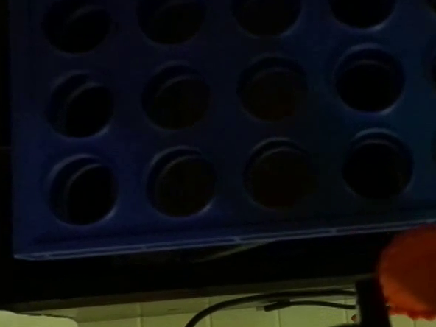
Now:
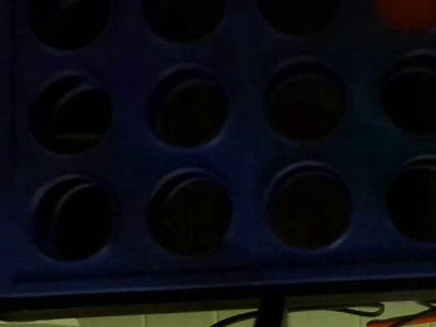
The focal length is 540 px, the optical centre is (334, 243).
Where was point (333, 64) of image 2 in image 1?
[295, 58]
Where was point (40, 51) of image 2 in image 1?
[53, 54]
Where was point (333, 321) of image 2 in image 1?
[321, 317]
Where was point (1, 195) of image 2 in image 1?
[24, 172]
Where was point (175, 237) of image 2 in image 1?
[169, 204]
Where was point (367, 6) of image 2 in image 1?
[322, 11]
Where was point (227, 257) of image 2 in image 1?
[212, 217]
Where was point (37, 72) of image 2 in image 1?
[51, 71]
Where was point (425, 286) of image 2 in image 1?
[376, 235]
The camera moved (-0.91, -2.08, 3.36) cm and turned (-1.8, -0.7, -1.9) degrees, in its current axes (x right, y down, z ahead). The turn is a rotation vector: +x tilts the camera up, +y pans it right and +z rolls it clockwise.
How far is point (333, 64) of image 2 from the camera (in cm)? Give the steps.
Same point in image 1: (295, 58)
Lens distortion: small
Corrected for the turn = (295, 58) rotated by (1.8, 0.7, 1.9) degrees = (308, 38)
Parallax in y = 38 - 64 = -26 px
Pixels from centre = 38 - 243 = -205 px
Depth = (focal length × move down - pixels from centre × move ahead) / parallax = (540 × (-2.08) - (-205) × 3.36) / (-26) = (-1123.2 - (-688.8)) / (-26) = -434.4 / (-26) = 16.7 cm
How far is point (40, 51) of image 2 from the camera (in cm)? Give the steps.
Same point in image 1: (53, 54)
Lens distortion: small
Corrected for the turn = (53, 54) rotated by (1.8, 0.7, 1.9) degrees = (65, 27)
Parallax in x = 65 - 40 = 25 px
Pixels from centre = 65 - 334 = -269 px
Depth = (focal length × move right - pixels from centre × move ahead) / parallax = (540 × (-0.91) - (-269) × 3.36) / 25 = (-491.4 - (-903.84)) / 25 = 412.44 / 25 = 16.5 cm
